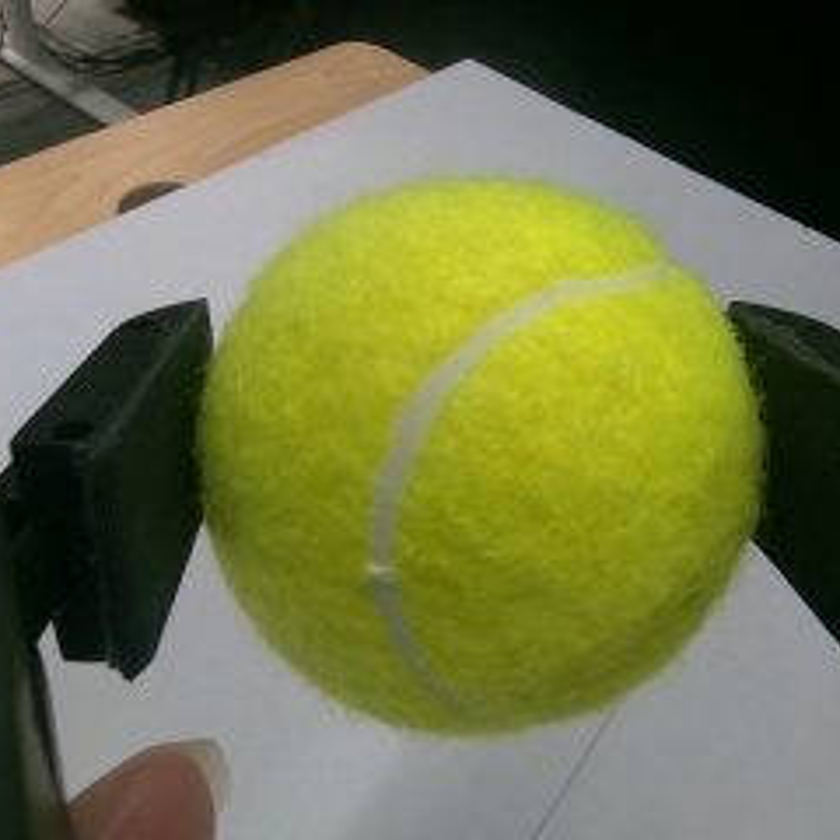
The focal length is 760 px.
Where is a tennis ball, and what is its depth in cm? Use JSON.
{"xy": [481, 446], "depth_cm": 7.5}
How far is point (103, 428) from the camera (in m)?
0.077
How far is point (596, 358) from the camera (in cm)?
7.8
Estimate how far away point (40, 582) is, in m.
0.077
